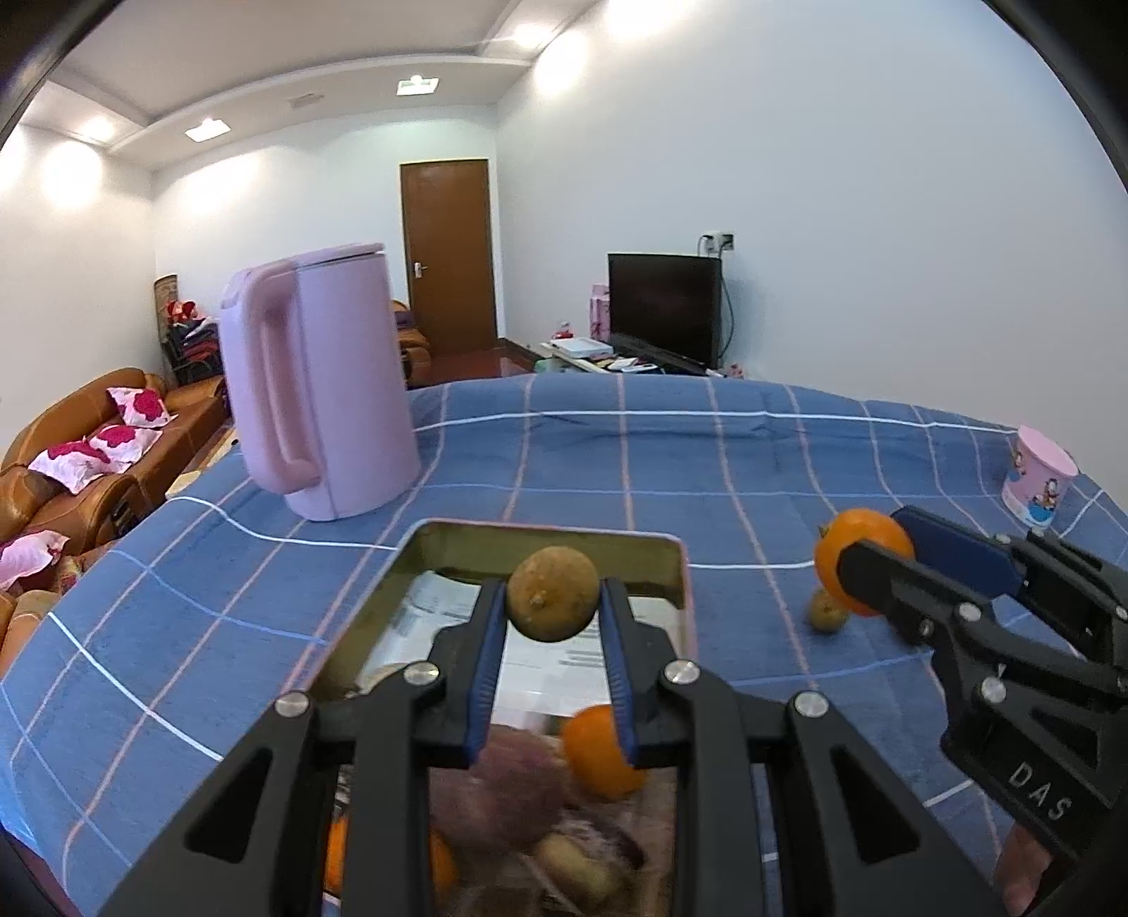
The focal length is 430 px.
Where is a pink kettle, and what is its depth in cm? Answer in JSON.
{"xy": [318, 385], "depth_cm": 27.6}
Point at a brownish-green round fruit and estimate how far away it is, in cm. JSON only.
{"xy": [554, 594], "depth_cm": 10.8}
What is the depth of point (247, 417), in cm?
22.1
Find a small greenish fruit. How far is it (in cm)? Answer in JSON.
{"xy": [827, 611], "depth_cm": 19.8}
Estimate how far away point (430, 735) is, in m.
0.066
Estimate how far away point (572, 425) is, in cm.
39.5
